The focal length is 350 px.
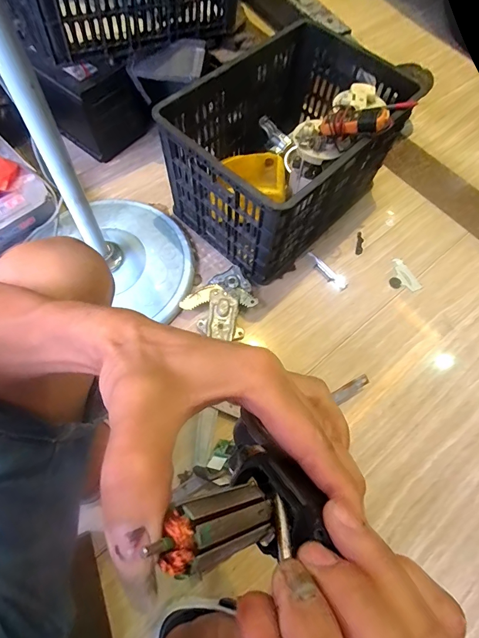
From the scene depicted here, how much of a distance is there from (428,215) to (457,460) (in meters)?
0.617

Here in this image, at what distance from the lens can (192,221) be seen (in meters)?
0.870

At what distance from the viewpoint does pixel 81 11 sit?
2.248 ft

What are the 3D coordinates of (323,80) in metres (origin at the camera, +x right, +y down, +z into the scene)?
(0.210, -0.594, 0.872)

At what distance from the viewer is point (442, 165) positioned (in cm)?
100.6

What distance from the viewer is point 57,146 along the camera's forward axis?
0.510 meters

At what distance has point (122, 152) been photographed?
993mm

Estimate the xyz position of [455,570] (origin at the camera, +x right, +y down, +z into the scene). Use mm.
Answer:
(383, 446, 620)

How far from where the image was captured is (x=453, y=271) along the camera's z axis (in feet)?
2.865

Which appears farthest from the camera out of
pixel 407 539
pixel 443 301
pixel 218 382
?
pixel 443 301

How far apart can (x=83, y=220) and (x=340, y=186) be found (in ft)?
1.734

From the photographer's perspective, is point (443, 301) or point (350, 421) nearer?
point (350, 421)

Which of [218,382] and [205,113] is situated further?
[205,113]

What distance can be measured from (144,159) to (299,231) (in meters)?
0.527

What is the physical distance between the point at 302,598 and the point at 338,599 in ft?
0.040

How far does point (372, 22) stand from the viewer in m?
1.263

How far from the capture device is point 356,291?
836mm

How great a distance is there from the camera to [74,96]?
0.796 m

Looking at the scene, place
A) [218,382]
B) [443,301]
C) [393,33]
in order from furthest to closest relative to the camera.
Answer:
[393,33]
[443,301]
[218,382]

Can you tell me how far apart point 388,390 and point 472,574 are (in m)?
0.339

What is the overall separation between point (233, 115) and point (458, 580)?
1.056m

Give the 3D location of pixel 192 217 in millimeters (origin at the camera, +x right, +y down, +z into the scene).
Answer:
(-116, -250, 859)

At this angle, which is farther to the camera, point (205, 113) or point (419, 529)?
point (205, 113)
